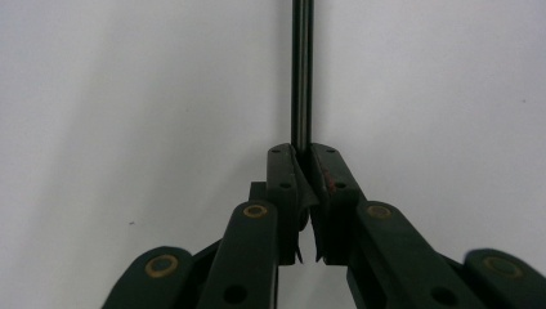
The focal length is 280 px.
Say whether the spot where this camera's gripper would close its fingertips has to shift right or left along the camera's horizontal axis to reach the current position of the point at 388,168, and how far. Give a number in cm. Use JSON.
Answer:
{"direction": "right", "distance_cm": 3.9}

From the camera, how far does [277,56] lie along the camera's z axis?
114 mm

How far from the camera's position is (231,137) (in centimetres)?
11.9

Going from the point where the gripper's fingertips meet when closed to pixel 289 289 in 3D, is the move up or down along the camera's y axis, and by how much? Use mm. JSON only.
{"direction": "down", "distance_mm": 53}

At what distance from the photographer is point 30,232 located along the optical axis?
129 millimetres

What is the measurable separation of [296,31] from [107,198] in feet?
0.352

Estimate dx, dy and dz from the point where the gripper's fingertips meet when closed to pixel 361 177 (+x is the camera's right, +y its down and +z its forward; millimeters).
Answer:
(28, 2, 5)

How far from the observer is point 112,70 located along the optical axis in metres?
0.118

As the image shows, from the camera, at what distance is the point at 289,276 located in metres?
0.125

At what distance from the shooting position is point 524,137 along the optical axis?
11.3cm

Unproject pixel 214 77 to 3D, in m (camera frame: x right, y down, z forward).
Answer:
(-0.024, -0.032, 0.116)

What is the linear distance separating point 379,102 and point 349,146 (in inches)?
0.84

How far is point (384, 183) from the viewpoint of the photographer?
0.387 feet

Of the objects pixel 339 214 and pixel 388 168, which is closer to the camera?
pixel 339 214

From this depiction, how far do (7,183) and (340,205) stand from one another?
149 mm

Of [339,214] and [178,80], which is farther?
[178,80]

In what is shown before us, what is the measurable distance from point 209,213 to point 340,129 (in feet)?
0.220

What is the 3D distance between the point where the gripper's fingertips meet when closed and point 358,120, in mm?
34

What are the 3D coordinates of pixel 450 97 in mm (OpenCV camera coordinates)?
(72, -23, 113)

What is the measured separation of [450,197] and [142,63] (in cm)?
14.2

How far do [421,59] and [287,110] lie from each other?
0.188 feet

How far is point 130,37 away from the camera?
11.6cm

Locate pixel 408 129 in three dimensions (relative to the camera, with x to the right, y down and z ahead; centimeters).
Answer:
(5.6, -1.1, 11.5)

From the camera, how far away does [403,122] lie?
0.115 meters
